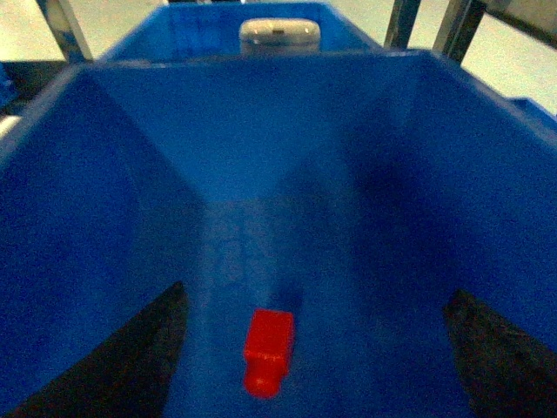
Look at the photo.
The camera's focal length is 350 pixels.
What's the approach distance from the fingertips to the red block?
Answer: Looks like 3.1 in.
need to line the fingers up with the red block, which way, left or right?
Answer: For the red block, it's left.
